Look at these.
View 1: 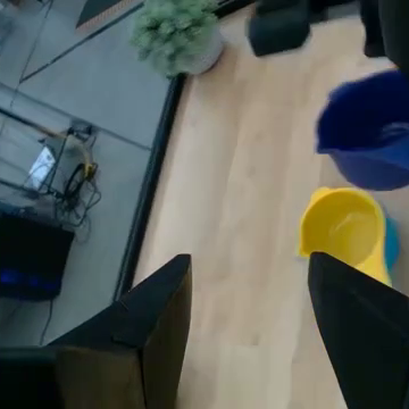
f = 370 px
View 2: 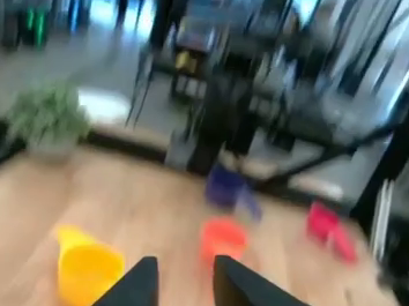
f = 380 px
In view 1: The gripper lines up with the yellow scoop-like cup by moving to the right.
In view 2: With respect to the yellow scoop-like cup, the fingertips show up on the right side of the frame.
